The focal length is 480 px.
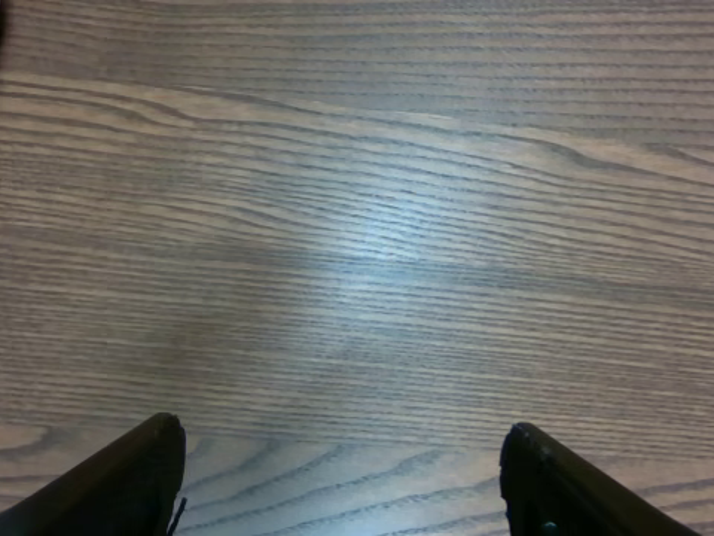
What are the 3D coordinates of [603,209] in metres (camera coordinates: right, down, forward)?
(0.126, -0.030, 0.250)

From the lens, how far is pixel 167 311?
222 millimetres

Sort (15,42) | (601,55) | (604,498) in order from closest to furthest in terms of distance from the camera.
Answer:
1. (604,498)
2. (15,42)
3. (601,55)

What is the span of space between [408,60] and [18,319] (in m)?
0.220

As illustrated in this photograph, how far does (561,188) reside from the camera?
248mm

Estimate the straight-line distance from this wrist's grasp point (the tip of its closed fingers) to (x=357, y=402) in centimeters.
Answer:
14.1

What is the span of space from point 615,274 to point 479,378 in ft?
0.292

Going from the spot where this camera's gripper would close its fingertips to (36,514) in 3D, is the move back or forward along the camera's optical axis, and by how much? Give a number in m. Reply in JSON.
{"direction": "back", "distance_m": 0.039}

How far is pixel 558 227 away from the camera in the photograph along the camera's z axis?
9.73 inches

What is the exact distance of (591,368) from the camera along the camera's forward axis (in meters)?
0.248

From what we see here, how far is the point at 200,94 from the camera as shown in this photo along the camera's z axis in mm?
226

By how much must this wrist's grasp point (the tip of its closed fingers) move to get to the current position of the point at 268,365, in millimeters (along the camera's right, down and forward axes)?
(-39, 12, 133)

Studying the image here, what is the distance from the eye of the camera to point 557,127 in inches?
9.77

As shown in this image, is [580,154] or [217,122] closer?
[217,122]

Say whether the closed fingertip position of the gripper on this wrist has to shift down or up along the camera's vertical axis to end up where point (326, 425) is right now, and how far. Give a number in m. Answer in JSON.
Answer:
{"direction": "down", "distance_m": 0.041}

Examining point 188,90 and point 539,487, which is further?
point 188,90

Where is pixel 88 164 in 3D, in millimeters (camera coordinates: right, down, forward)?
(-124, -48, 219)

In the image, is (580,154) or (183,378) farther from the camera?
(580,154)

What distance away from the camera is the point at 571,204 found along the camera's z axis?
0.815 ft

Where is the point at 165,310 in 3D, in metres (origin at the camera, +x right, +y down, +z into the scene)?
(-0.089, 0.020, 0.222)

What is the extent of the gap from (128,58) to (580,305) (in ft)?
0.824

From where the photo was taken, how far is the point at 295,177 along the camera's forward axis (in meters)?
0.231

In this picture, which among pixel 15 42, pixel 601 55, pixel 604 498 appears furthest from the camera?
pixel 601 55

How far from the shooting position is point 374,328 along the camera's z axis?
0.234 metres

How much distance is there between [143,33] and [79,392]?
16.9cm

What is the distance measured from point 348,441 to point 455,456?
0.177ft

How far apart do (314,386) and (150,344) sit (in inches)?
3.10
